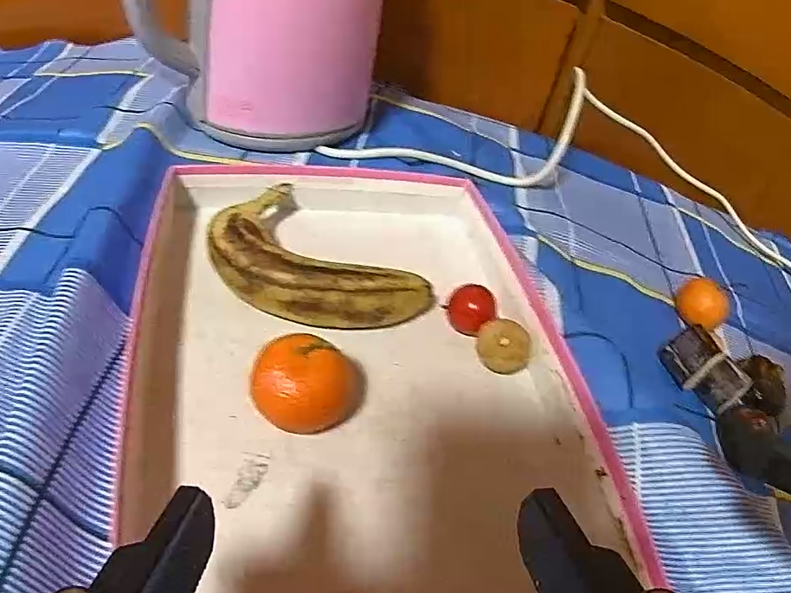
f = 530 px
Query: Tell me the width of the small brown fruit located at <503, 346> in the real world. Give it in centimeters.
Result: around 2.6 cm
Query: What's the spatial distance between the tomato located at <470, 307> and the tray located at <161, 303> (centimeters)?
Result: around 14.7 cm
